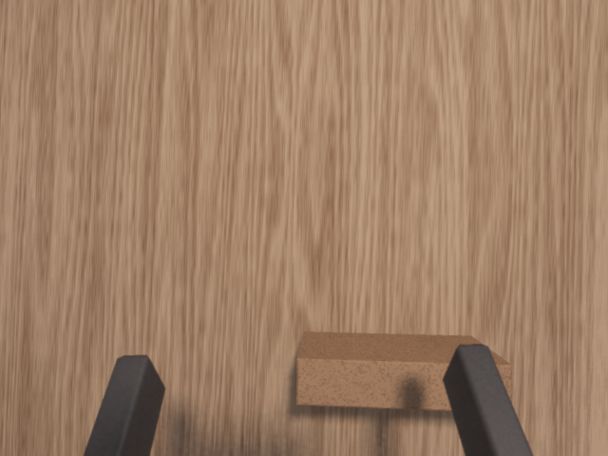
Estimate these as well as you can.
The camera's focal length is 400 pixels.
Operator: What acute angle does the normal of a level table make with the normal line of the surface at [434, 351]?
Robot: about 90°
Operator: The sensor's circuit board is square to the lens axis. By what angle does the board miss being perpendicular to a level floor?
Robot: about 86°
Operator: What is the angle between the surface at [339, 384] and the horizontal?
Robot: about 0°
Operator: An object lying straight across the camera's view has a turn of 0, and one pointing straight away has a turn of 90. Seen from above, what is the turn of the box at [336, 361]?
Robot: about 1°
